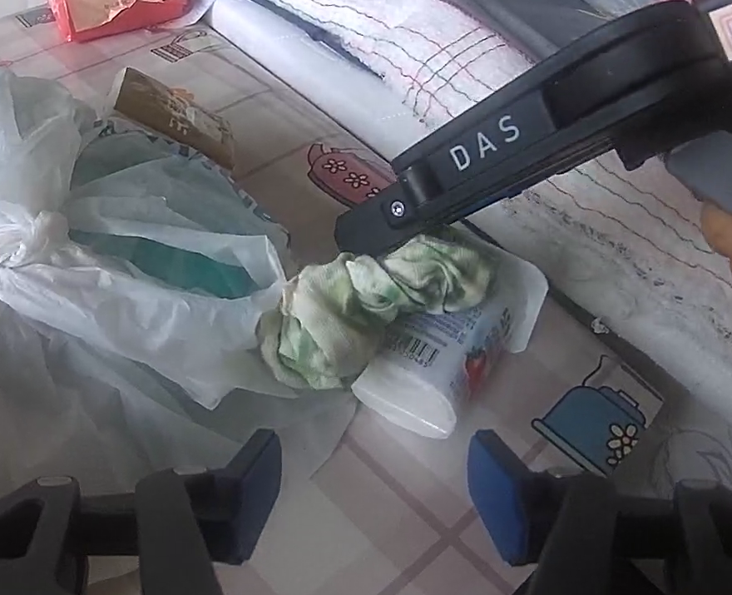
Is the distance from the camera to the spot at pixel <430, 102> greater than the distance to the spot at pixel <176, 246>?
Yes.
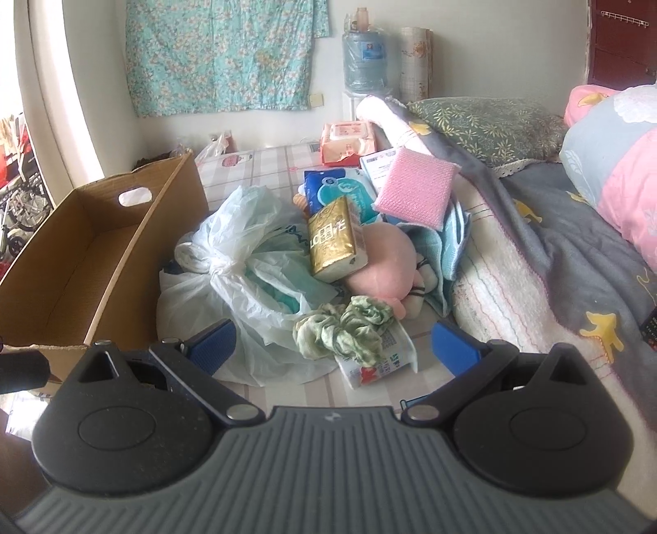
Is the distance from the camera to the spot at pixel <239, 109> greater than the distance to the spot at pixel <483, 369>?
Yes.
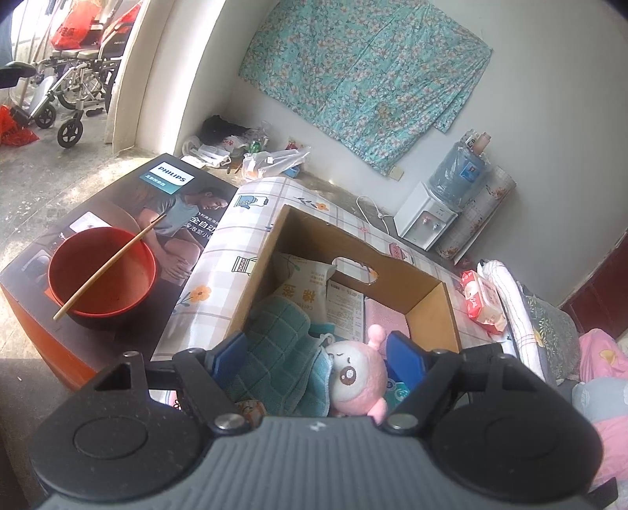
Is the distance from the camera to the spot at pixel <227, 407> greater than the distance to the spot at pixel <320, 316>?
No.
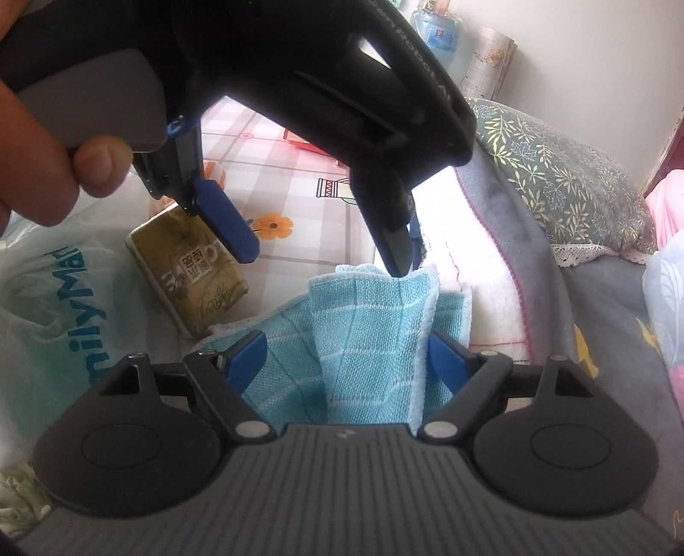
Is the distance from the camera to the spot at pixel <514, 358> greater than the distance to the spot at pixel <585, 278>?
No.
